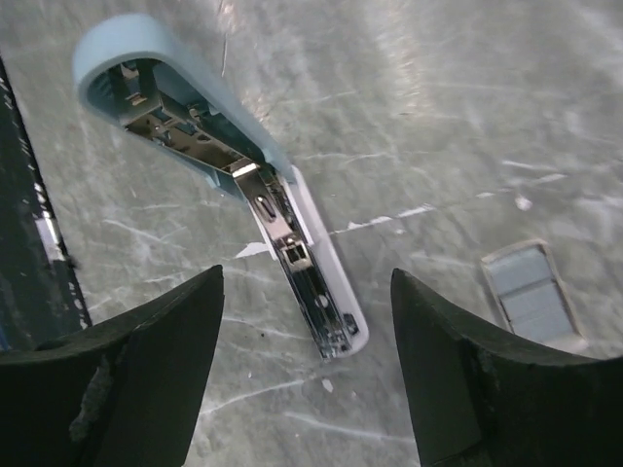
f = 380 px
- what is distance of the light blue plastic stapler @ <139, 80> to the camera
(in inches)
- approximately 3.9in
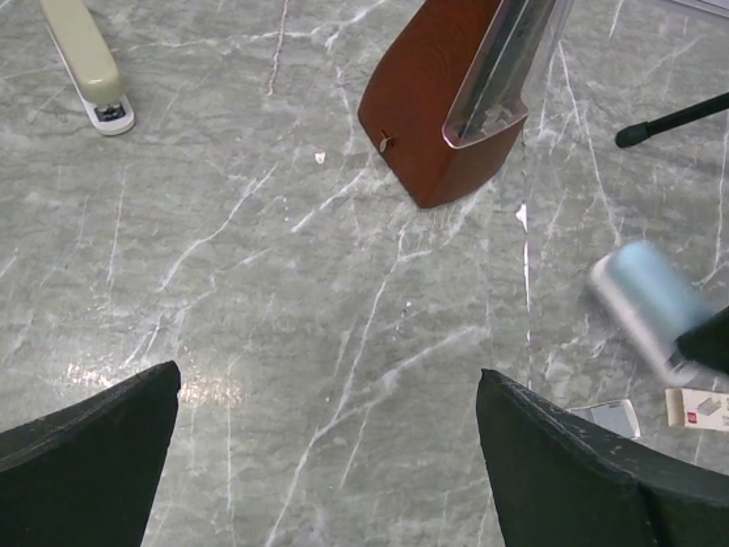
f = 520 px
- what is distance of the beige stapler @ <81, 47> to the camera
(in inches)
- approximately 13.1in
